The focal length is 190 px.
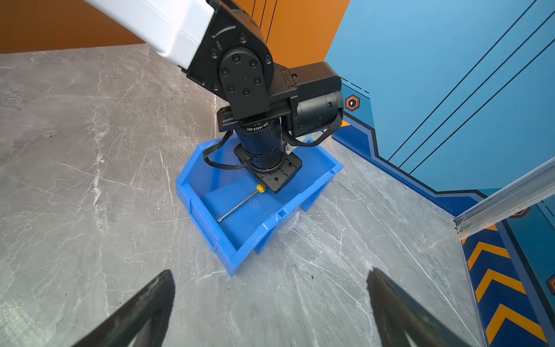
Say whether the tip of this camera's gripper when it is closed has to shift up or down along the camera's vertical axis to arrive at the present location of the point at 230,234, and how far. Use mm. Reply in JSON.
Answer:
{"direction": "down", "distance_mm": 53}

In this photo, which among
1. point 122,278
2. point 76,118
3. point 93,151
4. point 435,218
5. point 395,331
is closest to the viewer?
point 395,331

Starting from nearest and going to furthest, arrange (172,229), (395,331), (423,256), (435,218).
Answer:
(395,331) < (172,229) < (423,256) < (435,218)

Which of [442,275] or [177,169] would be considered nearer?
[177,169]

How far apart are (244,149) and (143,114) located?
33.6 cm

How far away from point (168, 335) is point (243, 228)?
0.155m

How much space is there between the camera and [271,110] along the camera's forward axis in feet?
0.686

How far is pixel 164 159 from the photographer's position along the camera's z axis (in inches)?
15.04

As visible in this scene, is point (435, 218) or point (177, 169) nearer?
point (177, 169)

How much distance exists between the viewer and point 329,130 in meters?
0.230

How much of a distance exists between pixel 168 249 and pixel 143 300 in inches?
9.37

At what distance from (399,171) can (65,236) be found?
2.539ft

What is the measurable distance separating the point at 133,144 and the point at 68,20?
487mm

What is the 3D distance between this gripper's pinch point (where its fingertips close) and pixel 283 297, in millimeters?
230

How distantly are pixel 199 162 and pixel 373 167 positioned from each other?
0.525 metres

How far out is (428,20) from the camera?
17.15 inches

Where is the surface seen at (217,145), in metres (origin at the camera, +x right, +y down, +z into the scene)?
(-0.076, -0.029, 0.273)

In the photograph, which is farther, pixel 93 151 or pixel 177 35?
pixel 93 151

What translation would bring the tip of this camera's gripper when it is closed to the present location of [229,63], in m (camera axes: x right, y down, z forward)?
(-0.032, -0.127, 0.059)

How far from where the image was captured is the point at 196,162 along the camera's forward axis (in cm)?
27.6

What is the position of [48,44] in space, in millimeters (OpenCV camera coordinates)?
(-619, -320, 540)

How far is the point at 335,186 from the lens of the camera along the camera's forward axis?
1.598 ft

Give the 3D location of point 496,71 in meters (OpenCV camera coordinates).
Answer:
(0.489, -0.194, 0.422)

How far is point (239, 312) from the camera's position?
0.843 ft

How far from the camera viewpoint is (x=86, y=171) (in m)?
0.319

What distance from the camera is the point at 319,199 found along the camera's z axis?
0.441 m

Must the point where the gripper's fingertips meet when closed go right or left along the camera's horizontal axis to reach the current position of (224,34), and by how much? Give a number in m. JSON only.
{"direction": "left", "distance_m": 0.034}
